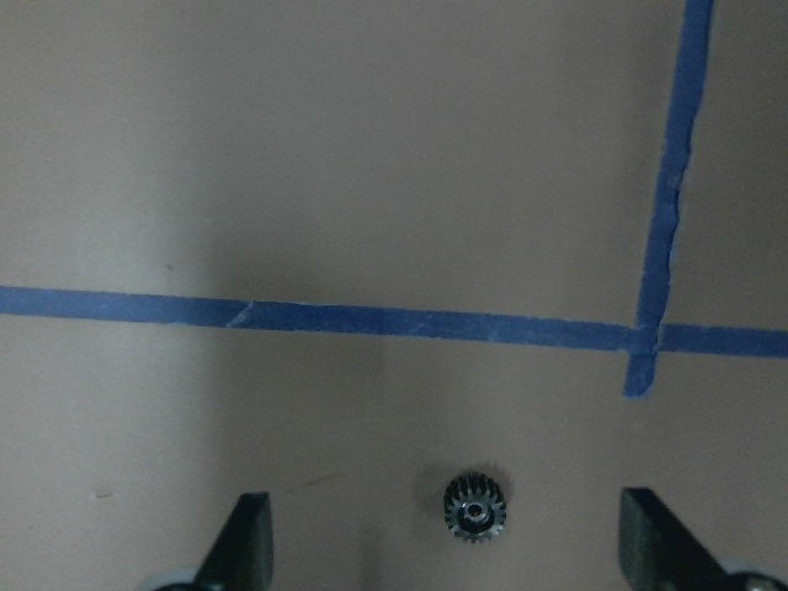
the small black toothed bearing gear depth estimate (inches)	8.3
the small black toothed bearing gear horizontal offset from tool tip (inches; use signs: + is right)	0.6
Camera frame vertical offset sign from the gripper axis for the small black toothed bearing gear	down
